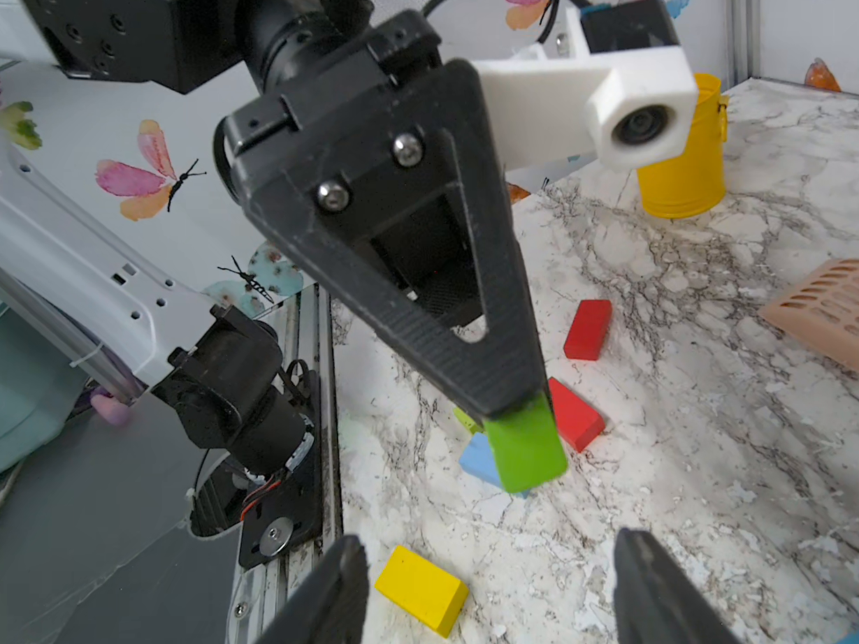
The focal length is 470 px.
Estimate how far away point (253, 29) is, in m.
0.17
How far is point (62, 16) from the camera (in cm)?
16.8
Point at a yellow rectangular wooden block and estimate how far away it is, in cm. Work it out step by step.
Position in the image: (414, 581)
Opposite edges: (384, 568), (458, 612)
Size in pixels = sqrt((458 - 384)^2 + (612 - 568)^2) = 86 px
True size ≈ 6.0 cm
Distance from the camera = focal length * true size / size in pixels = 470 * 6.0 / 86 = 32.8 cm
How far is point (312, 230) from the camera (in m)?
0.09
